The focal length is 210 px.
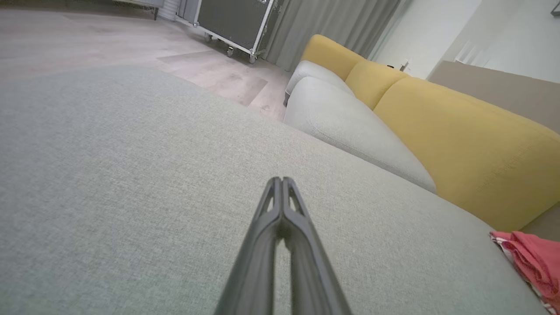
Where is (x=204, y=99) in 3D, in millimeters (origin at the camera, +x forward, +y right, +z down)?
(387, -138, -122)

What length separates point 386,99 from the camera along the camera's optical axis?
152.6 centimetres

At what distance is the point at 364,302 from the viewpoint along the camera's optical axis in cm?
19.2

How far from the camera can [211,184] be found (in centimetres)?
22.0

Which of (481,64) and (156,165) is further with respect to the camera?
(481,64)

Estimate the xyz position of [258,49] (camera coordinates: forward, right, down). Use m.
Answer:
(2.514, -0.257, -1.388)

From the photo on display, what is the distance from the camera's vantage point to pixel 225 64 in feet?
6.87

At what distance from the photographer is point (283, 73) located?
308.1cm

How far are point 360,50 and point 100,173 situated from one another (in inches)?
151.30

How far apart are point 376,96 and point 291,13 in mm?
2301

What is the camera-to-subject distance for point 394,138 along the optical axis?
979mm

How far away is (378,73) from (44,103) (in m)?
2.05

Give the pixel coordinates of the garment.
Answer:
(531,260)

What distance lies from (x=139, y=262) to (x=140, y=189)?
66mm

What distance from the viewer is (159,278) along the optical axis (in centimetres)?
14.3

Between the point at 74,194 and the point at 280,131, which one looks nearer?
the point at 74,194

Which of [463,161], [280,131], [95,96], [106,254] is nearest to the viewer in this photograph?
[106,254]

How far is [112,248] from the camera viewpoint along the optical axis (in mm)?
143
